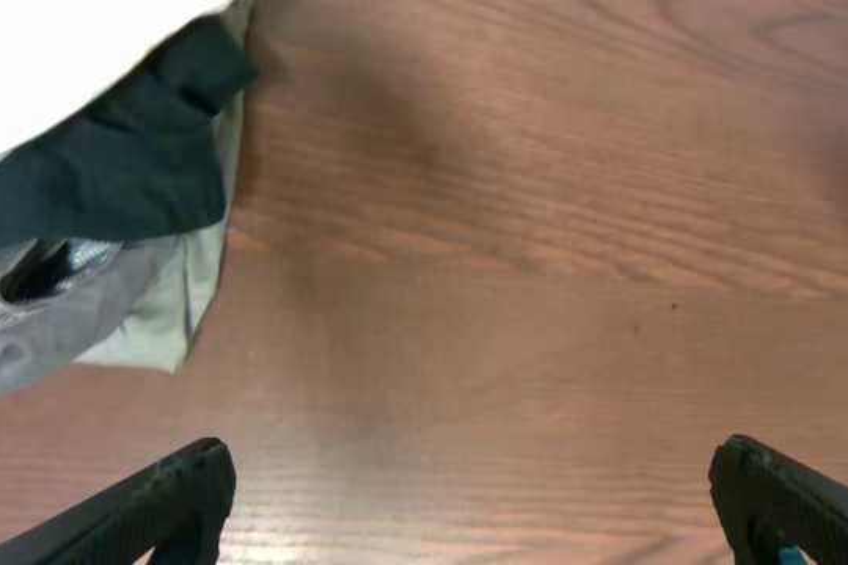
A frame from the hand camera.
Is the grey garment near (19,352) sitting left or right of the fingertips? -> I'm going with left.
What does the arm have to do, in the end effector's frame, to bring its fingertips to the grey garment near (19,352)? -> You'd move 0.190 m left, 0.047 m down and 0.105 m forward.
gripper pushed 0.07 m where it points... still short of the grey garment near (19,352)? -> Yep.
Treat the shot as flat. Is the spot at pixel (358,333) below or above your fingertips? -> The spot at pixel (358,333) appears above the fingertips in the shot.
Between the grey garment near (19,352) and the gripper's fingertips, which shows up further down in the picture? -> In the picture, the gripper's fingertips appear further down.
